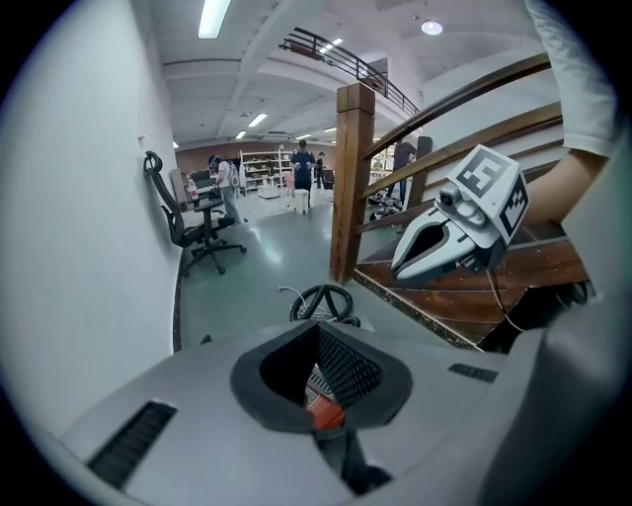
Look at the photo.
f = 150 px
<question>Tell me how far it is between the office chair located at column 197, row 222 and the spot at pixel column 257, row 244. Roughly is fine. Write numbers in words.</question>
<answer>Seventy-nine centimetres.</answer>
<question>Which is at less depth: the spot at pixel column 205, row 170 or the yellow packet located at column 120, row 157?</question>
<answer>Not in view.</answer>
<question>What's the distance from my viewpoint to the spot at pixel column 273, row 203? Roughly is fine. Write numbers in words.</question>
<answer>Four hundred forty-seven centimetres.</answer>
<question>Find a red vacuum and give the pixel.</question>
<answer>Red vacuum not found.</answer>
